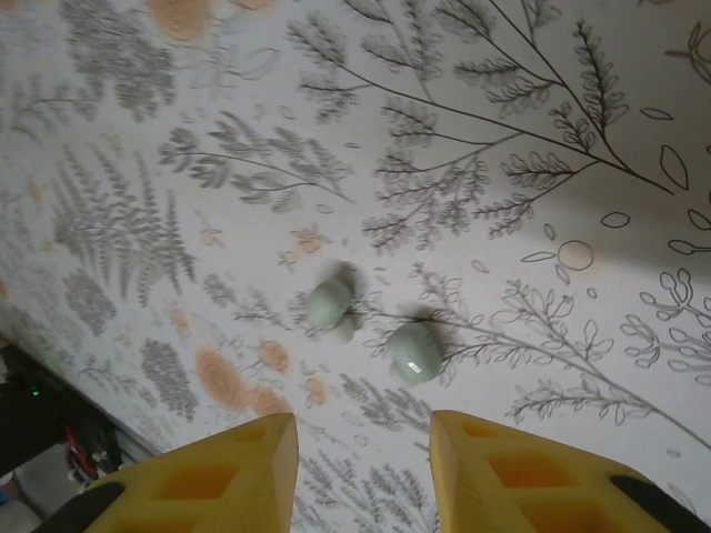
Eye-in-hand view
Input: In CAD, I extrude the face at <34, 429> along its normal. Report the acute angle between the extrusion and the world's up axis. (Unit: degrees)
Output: Approx. 81 degrees
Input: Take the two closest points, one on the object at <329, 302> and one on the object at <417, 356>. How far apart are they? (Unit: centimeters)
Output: Approx. 2.1 centimeters
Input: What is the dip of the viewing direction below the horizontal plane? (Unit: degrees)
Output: Approx. 50 degrees
